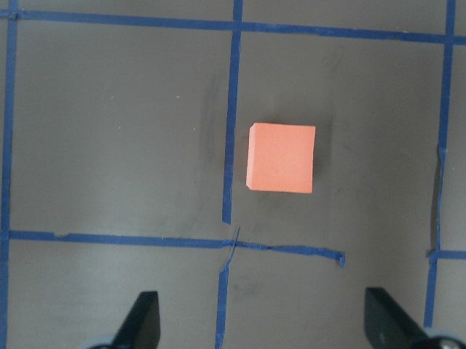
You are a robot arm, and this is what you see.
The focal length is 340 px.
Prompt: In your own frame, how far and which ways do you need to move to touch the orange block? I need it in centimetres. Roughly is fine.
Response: 3 right, 6 up, 16 forward

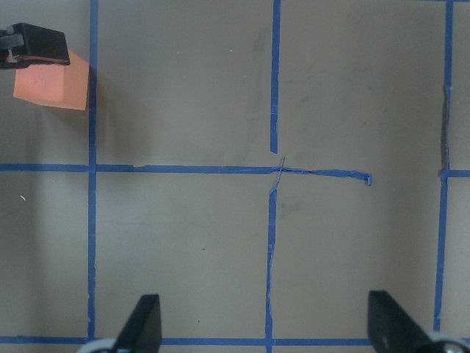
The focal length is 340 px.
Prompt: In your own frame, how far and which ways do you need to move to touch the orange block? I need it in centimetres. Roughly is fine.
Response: 22 left, 14 up, 25 forward

